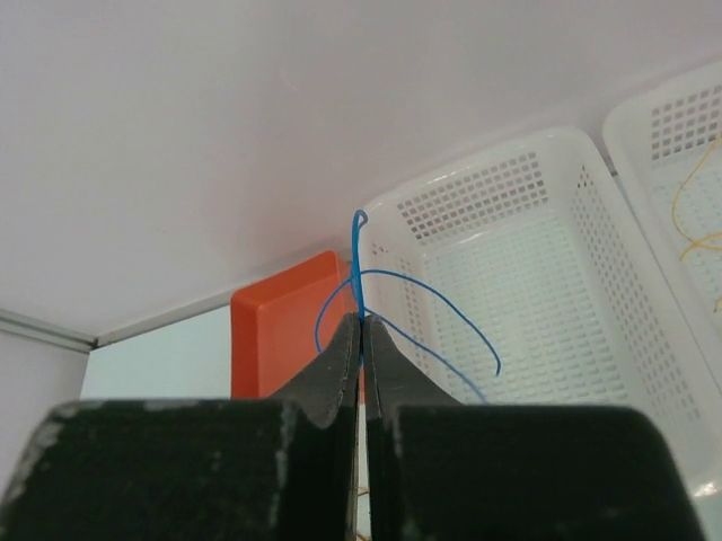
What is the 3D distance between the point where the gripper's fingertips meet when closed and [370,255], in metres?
0.359

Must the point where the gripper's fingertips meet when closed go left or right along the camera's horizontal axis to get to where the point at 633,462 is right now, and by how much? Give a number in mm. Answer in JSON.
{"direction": "right", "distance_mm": 20}

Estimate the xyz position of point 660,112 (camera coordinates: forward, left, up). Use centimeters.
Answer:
(42.8, -28.9, 15.8)

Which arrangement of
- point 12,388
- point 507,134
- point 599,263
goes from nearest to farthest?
1. point 599,263
2. point 507,134
3. point 12,388

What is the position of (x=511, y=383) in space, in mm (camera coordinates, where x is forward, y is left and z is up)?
(467, -154, -117)

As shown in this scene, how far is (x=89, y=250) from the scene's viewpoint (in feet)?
2.002

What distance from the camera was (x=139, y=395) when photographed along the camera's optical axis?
2.438ft

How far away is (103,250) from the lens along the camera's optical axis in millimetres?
613

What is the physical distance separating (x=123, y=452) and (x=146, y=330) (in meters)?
0.875

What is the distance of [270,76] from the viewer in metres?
0.401

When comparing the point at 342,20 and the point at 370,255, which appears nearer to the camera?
the point at 342,20

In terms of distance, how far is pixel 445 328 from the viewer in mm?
526

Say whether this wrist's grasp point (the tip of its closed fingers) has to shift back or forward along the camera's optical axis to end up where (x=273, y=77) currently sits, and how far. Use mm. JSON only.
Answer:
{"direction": "forward", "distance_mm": 253}

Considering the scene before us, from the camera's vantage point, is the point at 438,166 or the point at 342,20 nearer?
the point at 342,20

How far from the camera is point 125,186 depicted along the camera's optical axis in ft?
1.664

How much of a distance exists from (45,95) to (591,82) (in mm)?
523

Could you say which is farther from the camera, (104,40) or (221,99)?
(221,99)

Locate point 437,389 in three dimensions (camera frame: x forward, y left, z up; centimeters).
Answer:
(8.5, -1.4, -2.2)

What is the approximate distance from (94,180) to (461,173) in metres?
0.416

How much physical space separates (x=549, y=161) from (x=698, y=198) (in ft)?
0.511

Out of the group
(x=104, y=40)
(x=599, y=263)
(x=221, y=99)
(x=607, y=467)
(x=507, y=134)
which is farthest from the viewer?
(x=507, y=134)

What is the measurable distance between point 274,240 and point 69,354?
0.548 meters

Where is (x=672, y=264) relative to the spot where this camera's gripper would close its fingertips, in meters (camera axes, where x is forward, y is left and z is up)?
(0.200, -0.247, 0.024)

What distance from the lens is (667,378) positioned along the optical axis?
35.2 centimetres

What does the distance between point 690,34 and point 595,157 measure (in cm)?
13.8

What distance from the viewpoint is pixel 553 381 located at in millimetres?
449

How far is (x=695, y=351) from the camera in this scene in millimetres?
320
